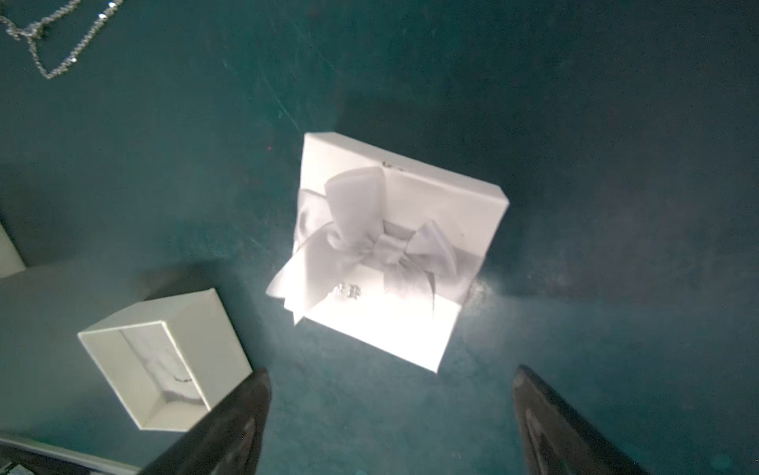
I need to move sideways to line up with the box located at (164, 348), and the move is 14 centimetres to the left.
The remaining forward travel before the fingers are even with the box located at (164, 348) is 6 centimetres.
